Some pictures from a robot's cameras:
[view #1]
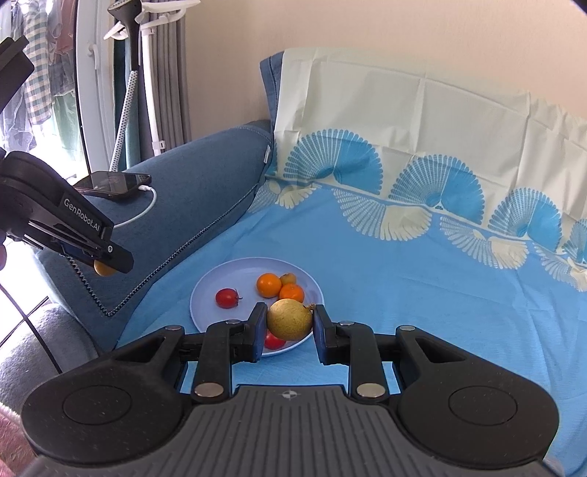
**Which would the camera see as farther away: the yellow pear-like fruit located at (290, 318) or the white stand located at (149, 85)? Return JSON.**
{"answer": "white stand"}

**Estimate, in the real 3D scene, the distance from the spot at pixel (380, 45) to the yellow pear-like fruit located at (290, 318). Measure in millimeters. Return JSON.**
{"answer_mm": 817}

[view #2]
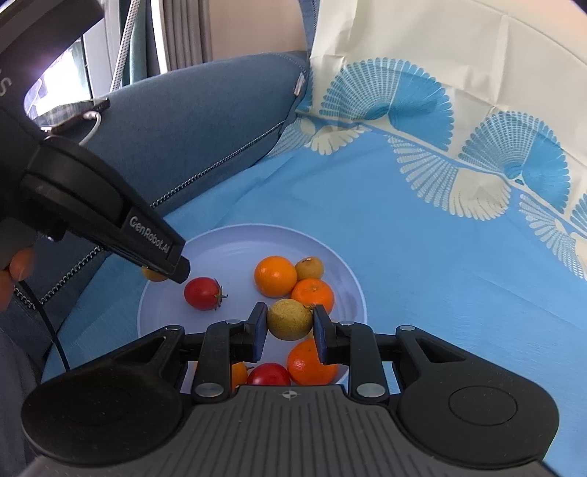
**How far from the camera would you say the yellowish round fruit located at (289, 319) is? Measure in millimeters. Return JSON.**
{"answer_mm": 125}

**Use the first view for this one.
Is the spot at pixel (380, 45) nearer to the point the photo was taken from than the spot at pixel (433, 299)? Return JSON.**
{"answer": false}

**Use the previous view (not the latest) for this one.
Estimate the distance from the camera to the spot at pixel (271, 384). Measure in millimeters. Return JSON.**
{"answer_mm": 297}

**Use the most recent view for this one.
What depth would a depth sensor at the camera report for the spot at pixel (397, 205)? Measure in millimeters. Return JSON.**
{"answer_mm": 349}

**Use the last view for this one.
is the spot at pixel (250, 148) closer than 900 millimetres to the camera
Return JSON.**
{"answer": true}

